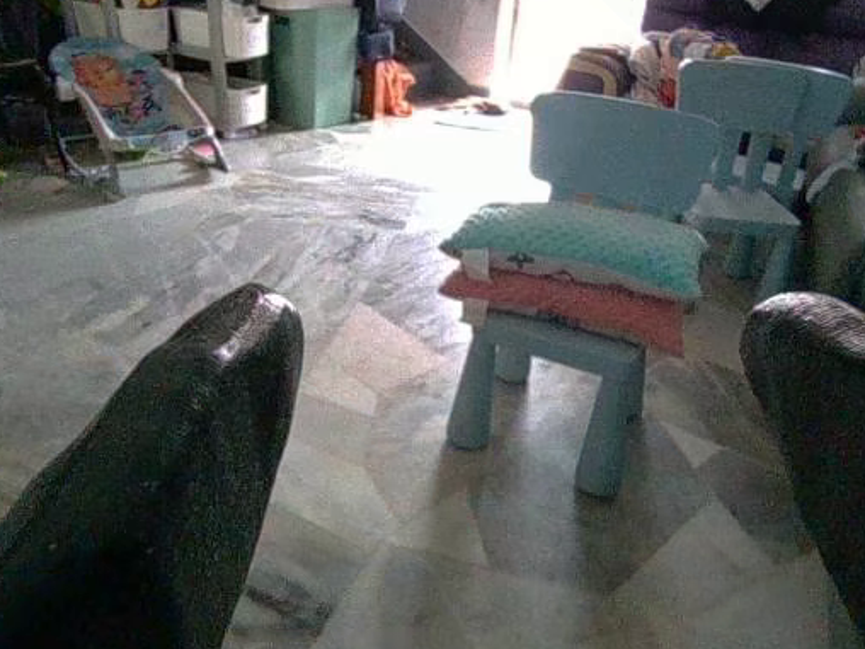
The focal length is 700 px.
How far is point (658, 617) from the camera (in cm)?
105.0
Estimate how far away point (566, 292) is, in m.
1.19
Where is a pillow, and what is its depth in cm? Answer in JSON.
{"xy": [574, 241], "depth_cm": 117.9}
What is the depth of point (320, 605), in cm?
101.3
